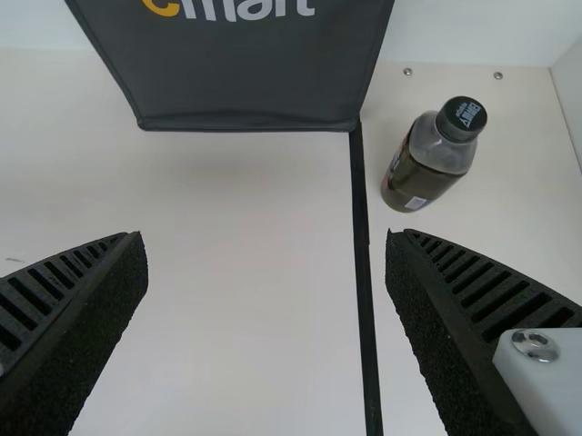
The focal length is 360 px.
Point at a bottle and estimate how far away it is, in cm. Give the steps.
Position in the image: (435, 156)
Edges: (405, 138), (467, 172)
Apparent size = sqrt((467 - 405)^2 + (172 - 138)^2) = 71 px
Physical size ≈ 6.8 cm
Distance from the camera = focal length * physical size / apparent size = 360 * 6.8 / 71 = 34.5 cm
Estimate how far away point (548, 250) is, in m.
0.444
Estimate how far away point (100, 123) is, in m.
0.483
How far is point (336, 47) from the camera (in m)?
0.354
